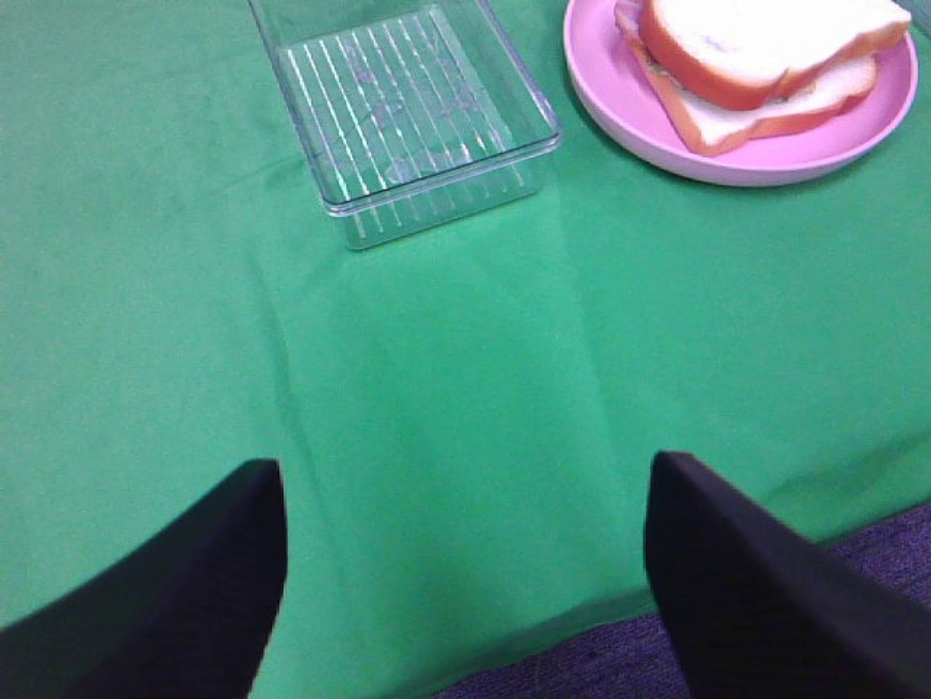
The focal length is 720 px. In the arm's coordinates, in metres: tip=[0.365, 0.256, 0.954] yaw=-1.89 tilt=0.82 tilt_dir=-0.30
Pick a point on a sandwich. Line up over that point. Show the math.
Sandwich: at (764, 60)
Where the gripper would land: (457, 612)
Gap right in the picture ≈ 0.168 m
Gap up in the picture ≈ 0.287 m
Picture right, in the arm's axes = (cos(yaw), sin(yaw)) = (cos(-1.89), sin(-1.89)) = (-0.314, -0.949)
Picture up, in the arm's axes = (-sin(yaw), cos(yaw)) = (0.949, -0.314)
Move = gap right × picture right + gap up × picture up = 0.168 × (-0.314, -0.949) + 0.287 × (0.949, -0.314) = (0.220, -0.250) m
Goal = tip + move = (0.365, 0.256) + (0.220, -0.250) = (0.585, 0.006) m
Distance to move = √(0.220² + (-0.250)²) = 0.333 m
Lined up already (within 0.02 m)? 0.333 ≥ 0.02, so no
